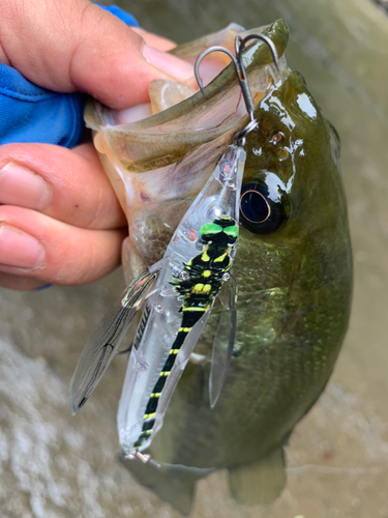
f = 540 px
- Camera-to-fish range? No need to be exact.
- 133 mm.
- Say whether the spot at pixel <220, 97> is located less than 170 mm from the camera that shot this.
- Yes.
- how far away is the minnow lure at <170, 292> from the camera in this shot
No need to be exact.
- Maybe 120 mm.
- how far away is the treble hook from the camera in this shot
No need to be exact.
- Somewhere near 108 mm.
